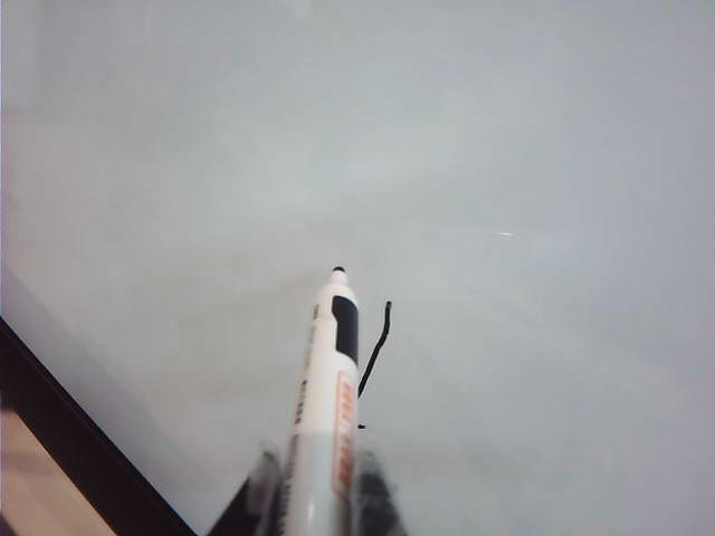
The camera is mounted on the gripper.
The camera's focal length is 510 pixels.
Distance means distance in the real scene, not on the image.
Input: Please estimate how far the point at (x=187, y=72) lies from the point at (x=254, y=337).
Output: around 0.23 meters
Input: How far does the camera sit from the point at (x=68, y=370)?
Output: around 0.48 meters
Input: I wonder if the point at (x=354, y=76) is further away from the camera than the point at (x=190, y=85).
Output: no
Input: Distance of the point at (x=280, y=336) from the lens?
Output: around 0.40 meters
